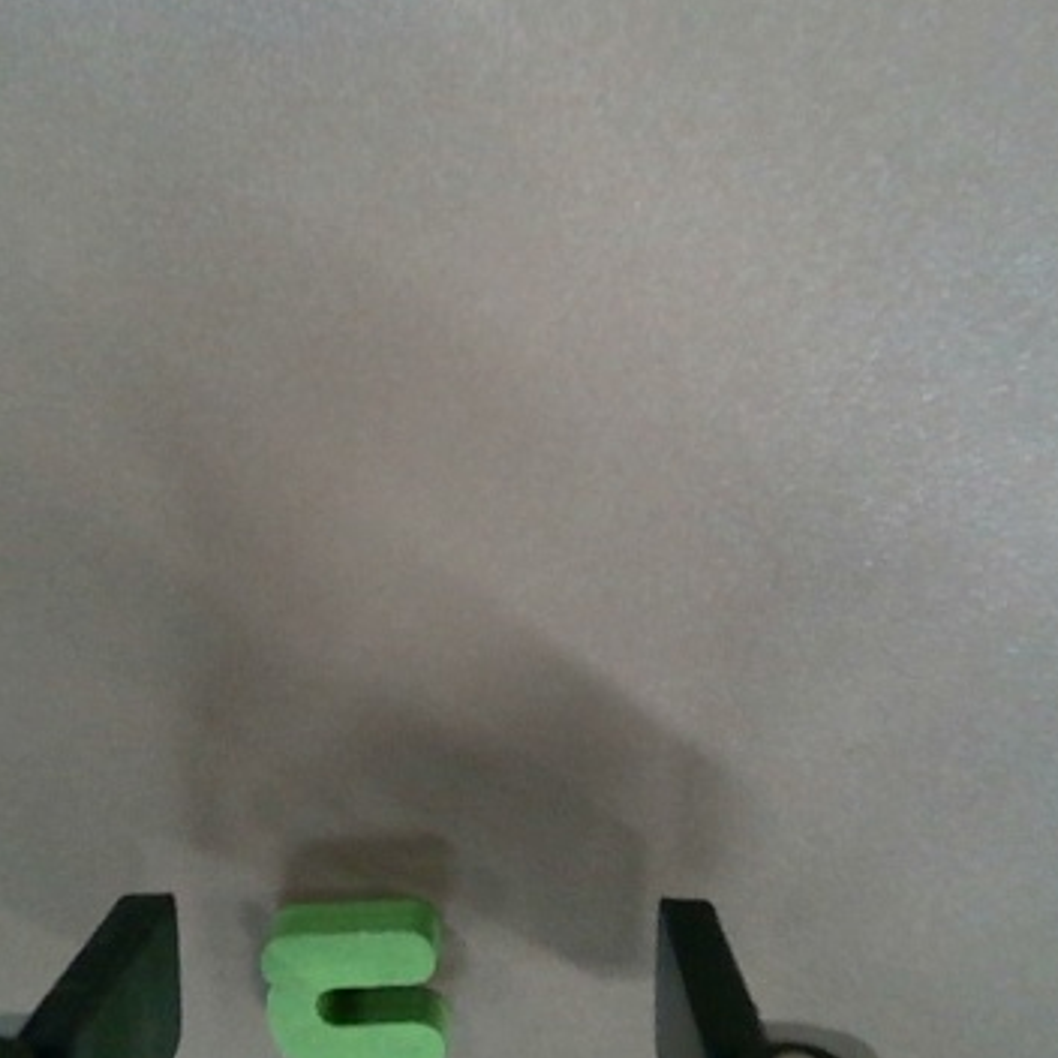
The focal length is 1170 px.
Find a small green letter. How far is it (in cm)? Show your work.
Position in the image: (353, 1011)
Edge pixels: (267, 996), (423, 986)
Apparent span = √((423 − 267)² + (996 − 986)²) = 156 px
Real span ≈ 2.2 cm
Depth = focal length × real span / apparent span = 1170 × 2.2 / 156 = 16.5 cm
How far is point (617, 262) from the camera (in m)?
0.140
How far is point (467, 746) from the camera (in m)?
0.156
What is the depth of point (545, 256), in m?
0.140
